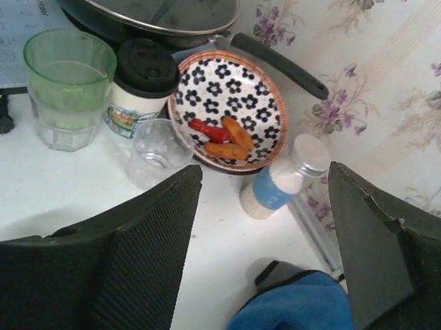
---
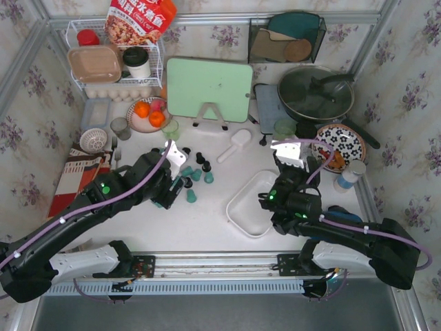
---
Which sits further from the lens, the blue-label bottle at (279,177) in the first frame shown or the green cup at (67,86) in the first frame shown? the blue-label bottle
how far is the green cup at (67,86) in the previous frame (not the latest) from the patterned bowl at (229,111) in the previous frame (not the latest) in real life 26.2 cm
